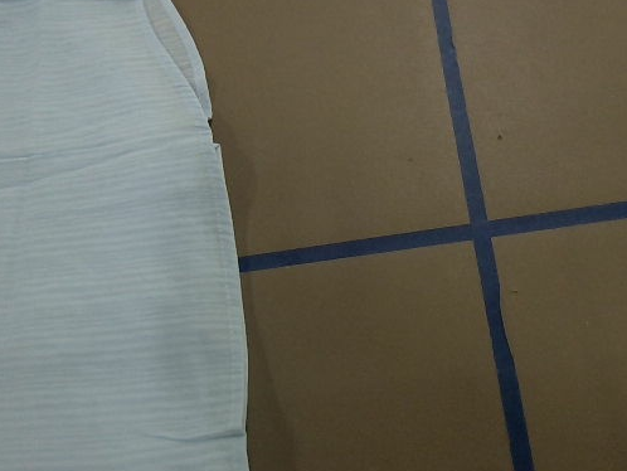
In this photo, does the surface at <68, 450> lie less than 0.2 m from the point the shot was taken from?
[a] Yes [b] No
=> [b] No
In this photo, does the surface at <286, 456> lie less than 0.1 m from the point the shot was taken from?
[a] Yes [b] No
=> [b] No
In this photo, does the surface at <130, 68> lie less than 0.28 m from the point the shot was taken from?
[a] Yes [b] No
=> [b] No
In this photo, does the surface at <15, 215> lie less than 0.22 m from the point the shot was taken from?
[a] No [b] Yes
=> [a] No
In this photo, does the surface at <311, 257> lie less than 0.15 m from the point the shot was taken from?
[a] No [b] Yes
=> [a] No
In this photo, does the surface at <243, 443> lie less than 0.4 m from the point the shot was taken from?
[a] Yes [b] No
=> [a] Yes
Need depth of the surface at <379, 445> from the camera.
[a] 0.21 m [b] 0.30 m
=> [b] 0.30 m
